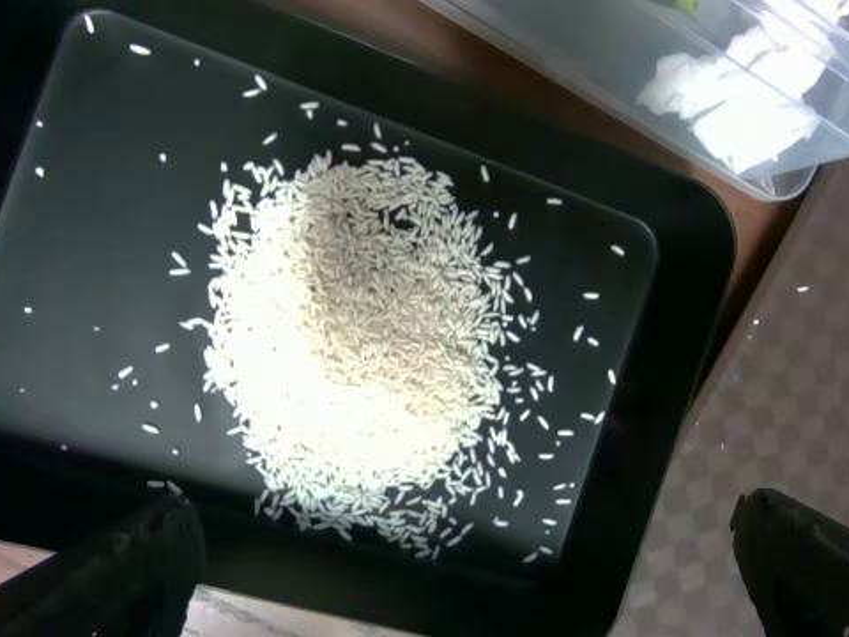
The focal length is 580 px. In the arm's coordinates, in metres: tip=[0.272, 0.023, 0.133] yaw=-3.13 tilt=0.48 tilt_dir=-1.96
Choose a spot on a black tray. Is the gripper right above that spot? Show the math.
Black tray: at (38, 501)
Going straight down, the gripper lands at: (391, 396)
Gap right in the image: about -0.125 m
Gap up in the image: about -0.034 m
Image right, in the arm's axes = (cos(yaw), sin(yaw)) = (cos(-3.13), sin(-3.13)) = (-1.000, -0.012)
Image up, in the arm's axes = (-sin(yaw), cos(yaw)) = (0.012, -1.000)
Move = gap right * image right + gap up * image up = -0.125 * (-1.000, -0.012) + (-0.034) * (0.012, -1.000) = (0.125, 0.036) m
New position = tip + move = (0.272, 0.023) + (0.125, 0.036) = (0.397, 0.059) m
Distance to move = sqrt(0.125^2 + 0.036^2) = 0.130 m
Lined up (within 0.02 m)? 0.130 >= 0.02, so no
